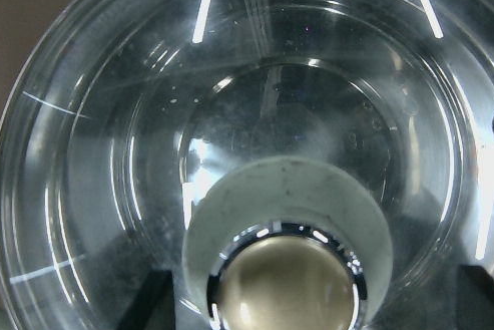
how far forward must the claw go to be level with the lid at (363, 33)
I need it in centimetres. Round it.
9 cm in the pointing direction.
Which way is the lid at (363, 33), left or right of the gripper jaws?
Right for the lid at (363, 33).
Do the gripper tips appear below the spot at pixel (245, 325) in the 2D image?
No.
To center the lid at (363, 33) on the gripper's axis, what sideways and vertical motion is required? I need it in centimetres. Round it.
You'd move 3 cm to the right and 9 cm up.
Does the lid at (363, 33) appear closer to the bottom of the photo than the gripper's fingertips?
No.
